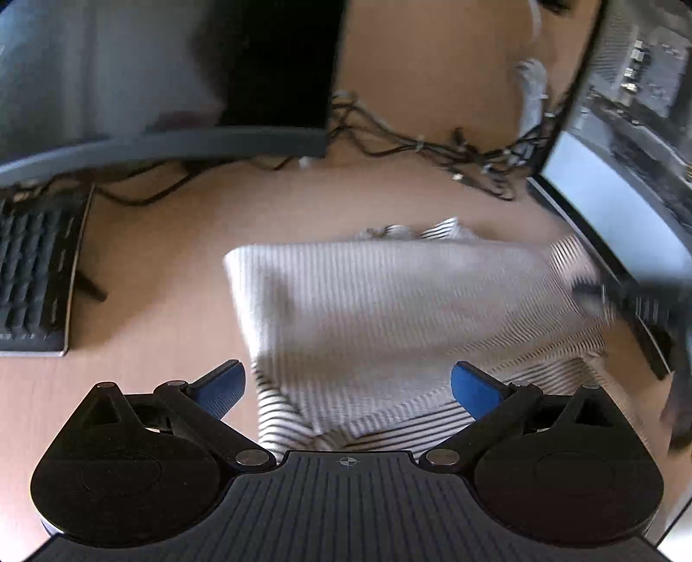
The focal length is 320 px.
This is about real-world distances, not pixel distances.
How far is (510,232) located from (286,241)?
0.253 metres

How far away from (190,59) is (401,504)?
0.201 metres

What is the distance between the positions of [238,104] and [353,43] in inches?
9.38

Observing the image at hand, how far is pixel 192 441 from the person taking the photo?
6.8 cm

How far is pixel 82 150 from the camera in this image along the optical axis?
0.465 feet

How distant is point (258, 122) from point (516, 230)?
0.313 metres

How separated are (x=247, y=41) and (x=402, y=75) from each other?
27.9 cm

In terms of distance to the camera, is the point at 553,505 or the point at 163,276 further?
the point at 163,276

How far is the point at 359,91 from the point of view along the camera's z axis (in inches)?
13.72

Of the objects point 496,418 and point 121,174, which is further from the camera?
point 121,174

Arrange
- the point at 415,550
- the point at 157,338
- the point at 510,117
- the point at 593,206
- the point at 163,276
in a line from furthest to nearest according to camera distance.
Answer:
1. the point at 510,117
2. the point at 593,206
3. the point at 163,276
4. the point at 157,338
5. the point at 415,550

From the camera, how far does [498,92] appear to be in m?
0.378

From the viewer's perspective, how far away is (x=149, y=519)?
3.7cm

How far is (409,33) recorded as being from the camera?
30.0cm

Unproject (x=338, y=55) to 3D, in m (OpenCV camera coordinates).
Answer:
(-0.003, -0.123, 0.146)

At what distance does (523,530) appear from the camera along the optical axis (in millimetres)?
36

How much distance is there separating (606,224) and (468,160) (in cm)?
21.8

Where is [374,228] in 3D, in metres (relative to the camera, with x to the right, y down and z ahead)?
(0.027, -0.047, 0.289)

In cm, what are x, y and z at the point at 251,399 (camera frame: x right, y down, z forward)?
(-5.1, 6.6, 16.8)

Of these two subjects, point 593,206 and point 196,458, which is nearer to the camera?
point 196,458

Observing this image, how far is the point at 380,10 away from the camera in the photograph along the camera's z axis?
272 millimetres

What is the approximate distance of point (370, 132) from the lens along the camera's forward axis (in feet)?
1.265

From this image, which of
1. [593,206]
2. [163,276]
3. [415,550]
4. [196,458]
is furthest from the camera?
[593,206]
